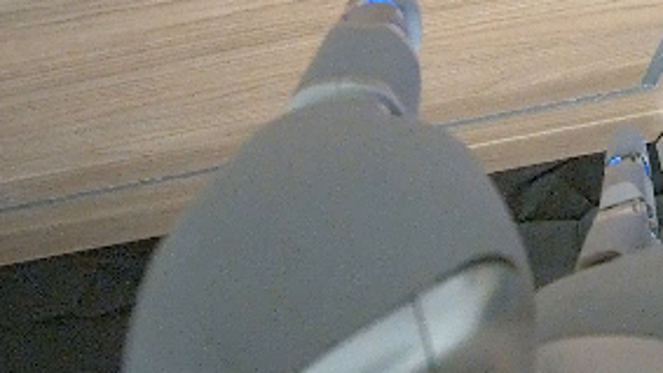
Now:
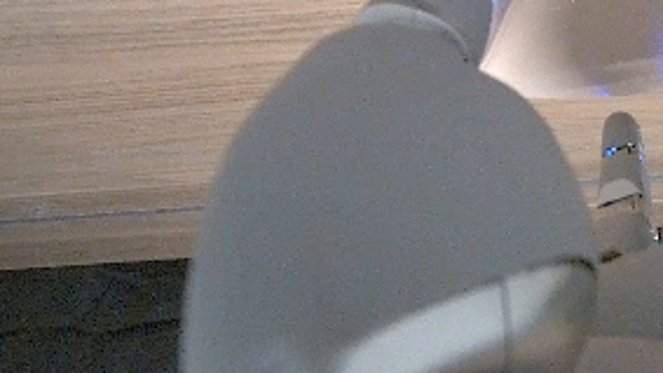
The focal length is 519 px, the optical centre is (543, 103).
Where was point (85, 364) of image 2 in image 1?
[87, 345]
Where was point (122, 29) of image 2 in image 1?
[51, 2]
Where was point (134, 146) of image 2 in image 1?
[89, 119]
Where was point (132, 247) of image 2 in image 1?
[112, 228]
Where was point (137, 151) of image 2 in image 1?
[93, 124]
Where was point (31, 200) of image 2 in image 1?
[2, 187]
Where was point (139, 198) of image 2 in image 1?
[106, 173]
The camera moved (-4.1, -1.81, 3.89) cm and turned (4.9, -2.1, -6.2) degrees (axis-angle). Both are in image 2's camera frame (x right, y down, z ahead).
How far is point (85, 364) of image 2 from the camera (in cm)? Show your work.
Same point in image 1: (87, 345)
Lens distortion: small, but non-square pixels can throw off triangulation
Depth ≈ 78.3 cm
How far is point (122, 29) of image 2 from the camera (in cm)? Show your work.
Same point in image 1: (51, 2)
Lens distortion: small, but non-square pixels can throw off triangulation
Depth ≈ 21.8 cm
